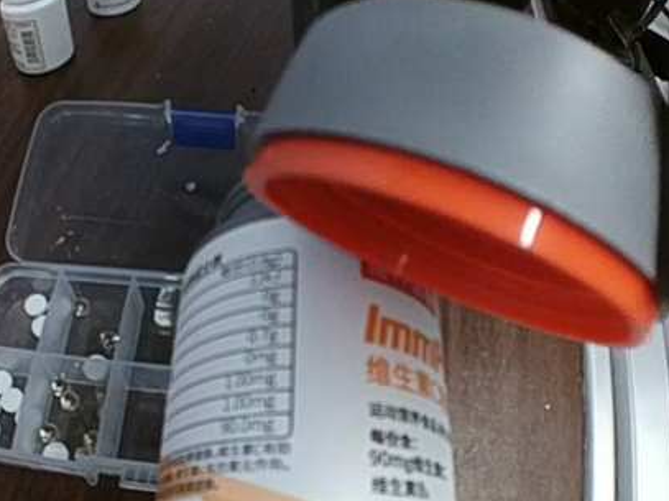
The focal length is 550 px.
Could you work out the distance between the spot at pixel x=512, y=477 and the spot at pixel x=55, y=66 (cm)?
Approx. 28.0 centimeters.

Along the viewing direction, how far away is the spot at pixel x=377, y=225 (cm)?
Approx. 6.8 centimeters.

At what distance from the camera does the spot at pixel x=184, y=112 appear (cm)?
Approx. 19.8 centimeters.

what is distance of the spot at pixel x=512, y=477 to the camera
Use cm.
Approx. 16.2 centimeters.

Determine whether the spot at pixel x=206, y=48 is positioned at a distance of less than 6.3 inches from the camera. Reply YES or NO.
NO.

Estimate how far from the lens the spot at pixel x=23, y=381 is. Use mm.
Approx. 156 millimeters.

